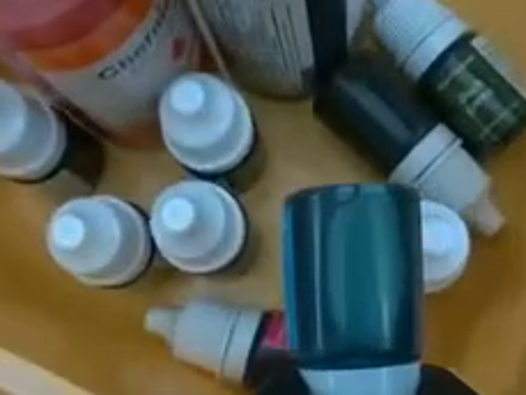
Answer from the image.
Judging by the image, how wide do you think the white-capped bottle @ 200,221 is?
1.9 centimeters

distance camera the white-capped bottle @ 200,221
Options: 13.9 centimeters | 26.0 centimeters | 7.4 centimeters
13.9 centimeters

